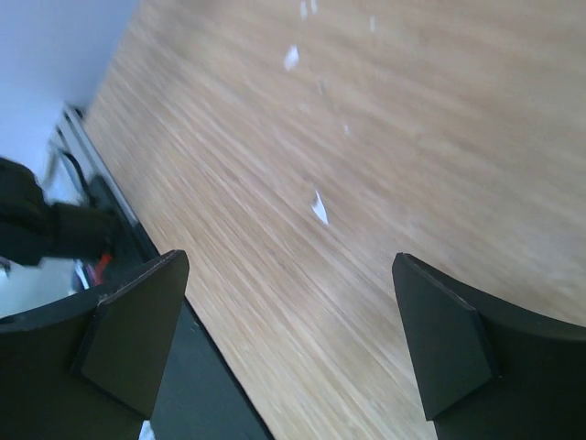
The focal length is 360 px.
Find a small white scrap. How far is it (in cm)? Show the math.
Position in the image: (291, 59)
Edges: (286, 69), (297, 49)
Span in the image = √((297 - 286)² + (69 - 49)²) = 23 px
Real span ≈ 1.8 cm
Depth = focal length · real span / span in the image = 360 · 1.8 / 23 = 28.2 cm
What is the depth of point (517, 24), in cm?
19.0
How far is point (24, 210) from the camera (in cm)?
30.9
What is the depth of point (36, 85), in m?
0.56
